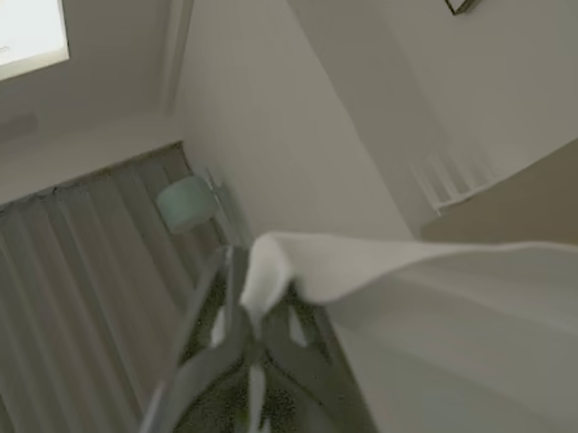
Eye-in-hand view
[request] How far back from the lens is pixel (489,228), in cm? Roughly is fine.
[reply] It's about 157 cm away.
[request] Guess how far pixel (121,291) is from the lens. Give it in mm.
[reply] Depth: 3556 mm.
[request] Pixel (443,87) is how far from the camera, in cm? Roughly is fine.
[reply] I'd say 193 cm.
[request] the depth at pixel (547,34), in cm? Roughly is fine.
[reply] Approximately 154 cm.
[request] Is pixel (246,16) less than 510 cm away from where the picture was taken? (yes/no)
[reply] yes
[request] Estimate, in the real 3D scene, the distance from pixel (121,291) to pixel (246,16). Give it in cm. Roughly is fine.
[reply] roughly 187 cm
